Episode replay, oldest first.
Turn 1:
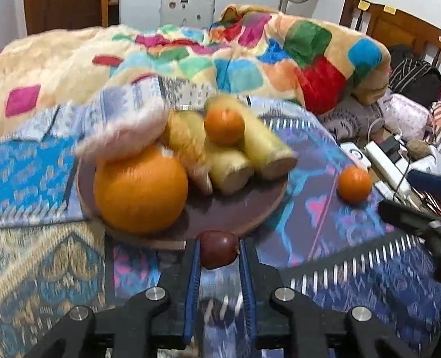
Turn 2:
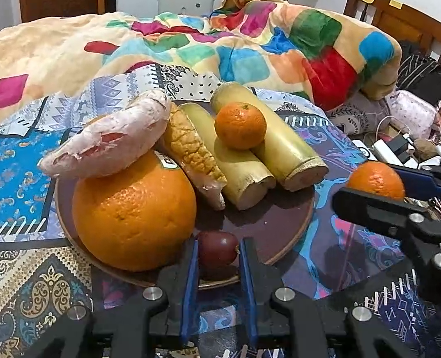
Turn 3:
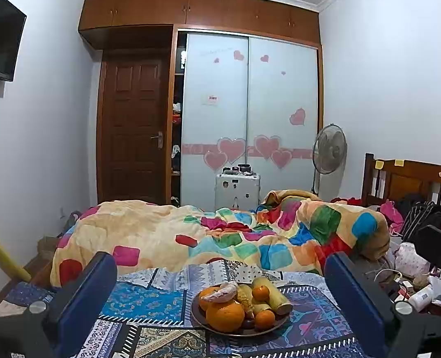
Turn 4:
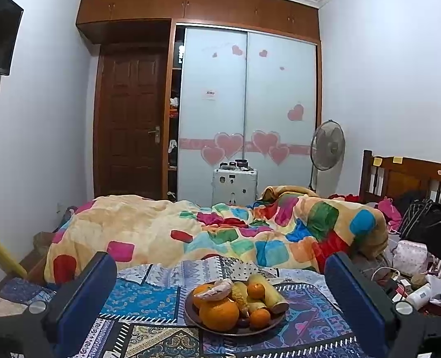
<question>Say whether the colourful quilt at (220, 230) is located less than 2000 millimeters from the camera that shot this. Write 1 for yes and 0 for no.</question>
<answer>1</answer>
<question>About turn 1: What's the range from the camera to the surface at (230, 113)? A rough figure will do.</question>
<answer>199 millimeters</answer>
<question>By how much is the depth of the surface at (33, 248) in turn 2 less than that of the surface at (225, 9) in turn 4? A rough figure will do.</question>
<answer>1964 millimeters</answer>
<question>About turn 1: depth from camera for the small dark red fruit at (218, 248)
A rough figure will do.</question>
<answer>116 millimeters</answer>
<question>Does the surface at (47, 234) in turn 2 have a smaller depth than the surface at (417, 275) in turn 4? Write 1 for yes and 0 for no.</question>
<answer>1</answer>
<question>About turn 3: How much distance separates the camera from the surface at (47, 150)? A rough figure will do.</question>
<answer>1695 millimeters</answer>
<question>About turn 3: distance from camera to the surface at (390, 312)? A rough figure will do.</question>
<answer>64 millimeters</answer>
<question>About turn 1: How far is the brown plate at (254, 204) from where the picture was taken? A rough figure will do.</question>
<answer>203 millimeters</answer>
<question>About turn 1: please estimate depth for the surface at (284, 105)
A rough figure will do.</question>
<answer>539 millimeters</answer>
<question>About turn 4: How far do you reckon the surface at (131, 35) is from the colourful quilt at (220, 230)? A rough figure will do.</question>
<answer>2461 millimeters</answer>
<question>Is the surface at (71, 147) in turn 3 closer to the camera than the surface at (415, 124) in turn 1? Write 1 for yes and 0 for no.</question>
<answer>0</answer>
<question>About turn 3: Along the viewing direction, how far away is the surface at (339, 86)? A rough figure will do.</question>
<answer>2104 millimeters</answer>
